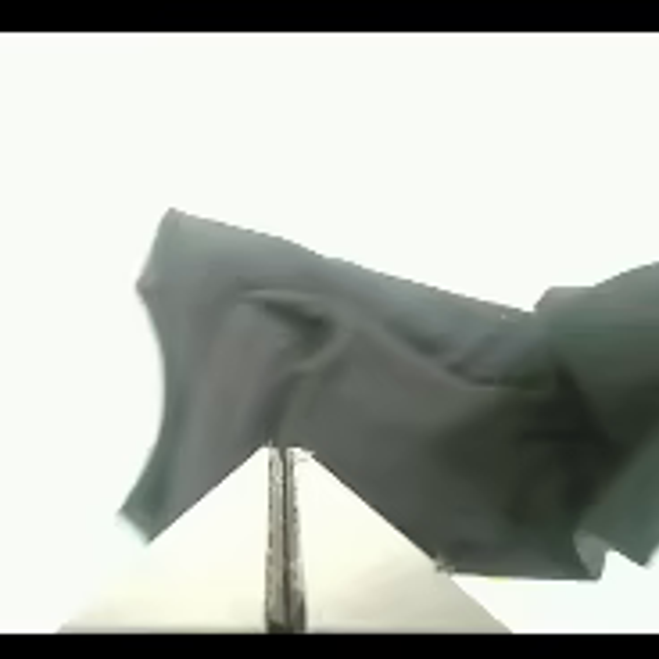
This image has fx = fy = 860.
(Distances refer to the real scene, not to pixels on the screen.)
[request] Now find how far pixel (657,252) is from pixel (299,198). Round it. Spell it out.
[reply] thirty-one centimetres
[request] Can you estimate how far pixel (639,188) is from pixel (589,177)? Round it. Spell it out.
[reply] five centimetres
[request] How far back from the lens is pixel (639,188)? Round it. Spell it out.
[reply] sixty-eight centimetres
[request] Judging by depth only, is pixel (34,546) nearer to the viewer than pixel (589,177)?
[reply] yes
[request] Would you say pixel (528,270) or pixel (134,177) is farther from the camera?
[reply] pixel (528,270)
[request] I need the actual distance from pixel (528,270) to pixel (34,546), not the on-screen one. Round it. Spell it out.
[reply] thirty-eight centimetres
